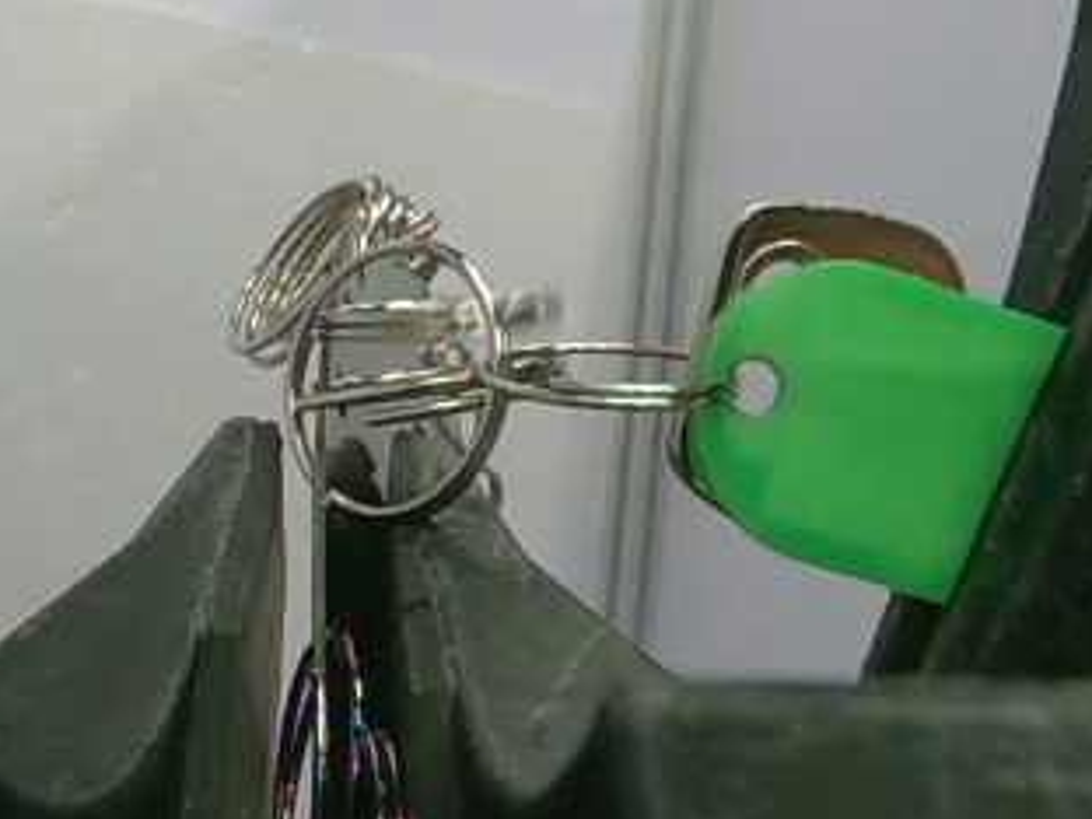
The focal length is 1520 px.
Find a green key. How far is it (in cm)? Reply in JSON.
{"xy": [852, 470], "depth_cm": 10.3}
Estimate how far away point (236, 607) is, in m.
0.100
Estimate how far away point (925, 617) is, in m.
0.109
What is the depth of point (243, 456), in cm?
13.5
